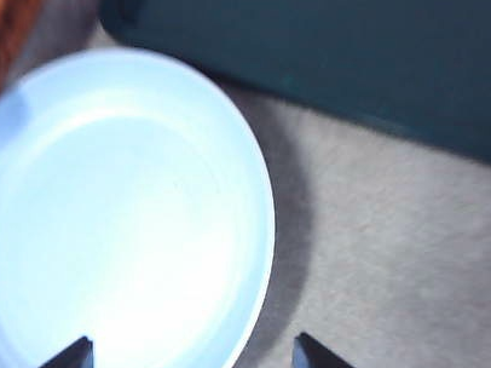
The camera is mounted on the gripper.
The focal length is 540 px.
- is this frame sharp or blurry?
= It's fairly blurry, with soft edges and little fine detail.
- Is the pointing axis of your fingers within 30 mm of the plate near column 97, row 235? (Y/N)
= N
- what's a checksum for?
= It's a small value computed from data so you can check whether the data got corrupted in storage or transfer.
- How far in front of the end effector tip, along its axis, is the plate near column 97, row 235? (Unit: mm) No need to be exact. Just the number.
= 166
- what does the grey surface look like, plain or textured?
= It has a mottled, slightly speckled grey texture.
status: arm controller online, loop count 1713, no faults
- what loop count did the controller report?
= The controller reported a loop count of 1713.
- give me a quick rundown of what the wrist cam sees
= A pale round plate sits on the left over a grey surface, with a dark, flat-looking item along the top right. A bit of brownish-orange shows in the top left corner, and two dark tips poke in at the bottom edge, probably the gripper's fingers.
